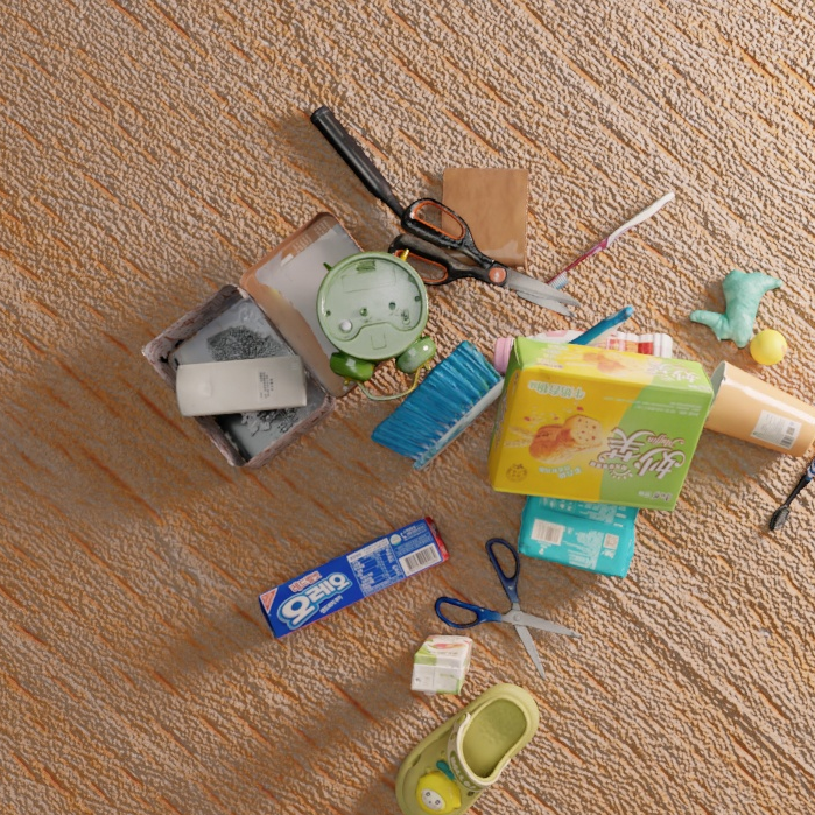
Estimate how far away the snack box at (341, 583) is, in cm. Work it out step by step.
Edge pixels: (265, 617), (440, 535)
Actual size parallel to the image plane ≈ 21.5 cm
Size in pixels = √((440 - 265)² + (617 - 535)²) = 193 px
Focal length ≈ 1070 px
Distance = focal length × actual size / size in pixels = 1070 × 21.5 / 193 = 119.2 cm
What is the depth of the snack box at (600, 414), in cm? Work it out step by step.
Edge pixels: (499, 412), (699, 440)
Actual size parallel to the image plane ≈ 21.4 cm
Size in pixels = √((699 - 499)² + (440 - 412)²) = 202 px
Distance = focal length × actual size / size in pixels = 1070 × 21.4 / 202 = 113.4 cm
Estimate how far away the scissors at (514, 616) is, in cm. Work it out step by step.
Edge pixels: (449, 597), (543, 677)
Actual size parallel to the image plane ≈ 14.0 cm
Size in pixels = √((543 - 449)² + (677 - 597)²) = 123 px
Distance = focal length × actual size / size in pixels = 1070 × 14.0 / 123 = 121.8 cm
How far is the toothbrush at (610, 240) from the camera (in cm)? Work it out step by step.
Edge pixels: (551, 287), (671, 191)
Actual size parallel to the image plane ≈ 17.6 cm
Size in pixels = √((671 - 551)² + (287 - 191)²) = 154 px
Distance = focal length × actual size / size in pixels = 1070 × 17.6 / 154 = 122.3 cm
